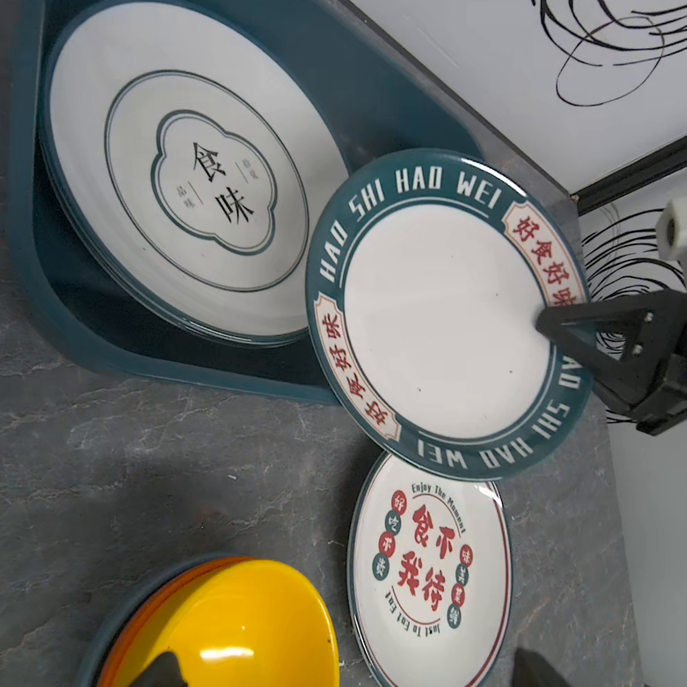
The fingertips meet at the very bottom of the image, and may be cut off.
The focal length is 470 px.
[request] In this wrist-cam shot, is the yellow bowl @ <237, 616> on the left or the right side of the fingers?
[reply] Left.
[request] tool tip to the teal-rimmed plate @ <440, 259>, distance please
Answer in centimetres.
[reply] 26.5 cm.
[request] In camera terms, does the TCP go up or down to point at the dark teal plastic bin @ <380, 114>?
[reply] Up.
[request] On which side, left or right, of the fingers is the dark teal plastic bin?
[reply] Right.
